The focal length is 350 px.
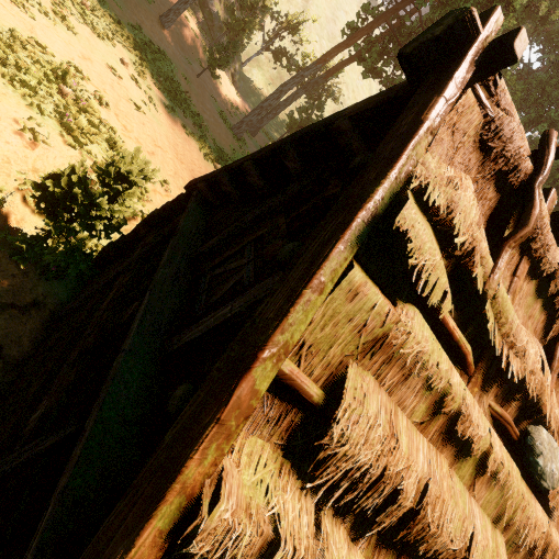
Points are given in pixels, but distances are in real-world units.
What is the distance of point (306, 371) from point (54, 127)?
956cm

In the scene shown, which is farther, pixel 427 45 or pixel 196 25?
pixel 196 25

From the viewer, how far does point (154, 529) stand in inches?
59.1

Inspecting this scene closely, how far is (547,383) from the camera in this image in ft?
13.3

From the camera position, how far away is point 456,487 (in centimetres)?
297

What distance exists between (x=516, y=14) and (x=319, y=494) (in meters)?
36.4

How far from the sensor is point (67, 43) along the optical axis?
1190 centimetres

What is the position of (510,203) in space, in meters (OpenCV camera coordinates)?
(2.29, -0.76, 3.63)

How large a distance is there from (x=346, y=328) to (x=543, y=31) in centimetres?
5476

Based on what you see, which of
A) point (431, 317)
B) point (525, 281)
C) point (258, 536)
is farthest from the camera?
point (525, 281)

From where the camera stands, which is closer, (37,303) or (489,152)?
(489,152)

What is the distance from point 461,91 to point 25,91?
961cm

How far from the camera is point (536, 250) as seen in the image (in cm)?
385

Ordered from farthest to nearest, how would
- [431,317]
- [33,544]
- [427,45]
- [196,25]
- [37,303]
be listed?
1. [196,25]
2. [37,303]
3. [427,45]
4. [431,317]
5. [33,544]

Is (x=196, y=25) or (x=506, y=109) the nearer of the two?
(x=506, y=109)

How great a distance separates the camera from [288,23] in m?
35.1

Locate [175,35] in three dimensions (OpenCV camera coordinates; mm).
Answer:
(-7093, -16487, 23110)

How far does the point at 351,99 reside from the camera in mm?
57135

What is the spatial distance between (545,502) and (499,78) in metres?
5.01

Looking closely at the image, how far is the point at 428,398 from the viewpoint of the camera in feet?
8.71

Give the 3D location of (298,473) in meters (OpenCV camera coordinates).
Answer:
(0.10, 1.11, 2.04)

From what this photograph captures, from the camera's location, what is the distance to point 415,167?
2605mm

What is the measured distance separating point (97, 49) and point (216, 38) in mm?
19203
